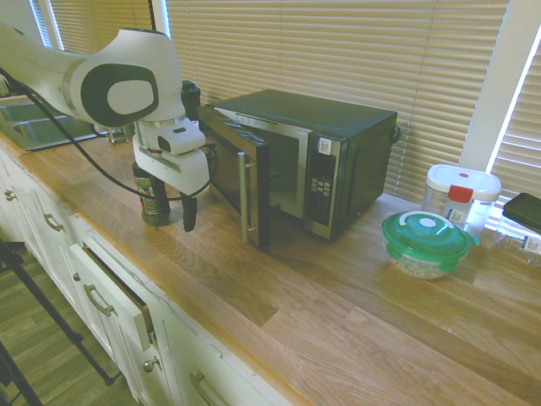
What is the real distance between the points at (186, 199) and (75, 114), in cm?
21.3
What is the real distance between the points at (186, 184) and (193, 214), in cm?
8.9
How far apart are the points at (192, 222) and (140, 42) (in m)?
0.32
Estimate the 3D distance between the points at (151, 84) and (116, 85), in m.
0.05
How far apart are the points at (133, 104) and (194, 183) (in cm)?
15.2
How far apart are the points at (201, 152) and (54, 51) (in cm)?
25.3
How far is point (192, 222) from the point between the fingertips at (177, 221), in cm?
5.3
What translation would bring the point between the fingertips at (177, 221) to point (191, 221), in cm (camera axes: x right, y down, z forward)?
3.7, -0.2, -4.2
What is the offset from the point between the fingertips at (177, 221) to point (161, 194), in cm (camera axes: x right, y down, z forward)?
-3.2, -5.3, -0.2
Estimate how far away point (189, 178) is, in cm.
54.9
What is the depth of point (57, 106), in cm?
50.0
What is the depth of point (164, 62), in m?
0.51
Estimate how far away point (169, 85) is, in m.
0.53
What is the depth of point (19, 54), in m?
0.46
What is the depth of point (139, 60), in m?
0.48
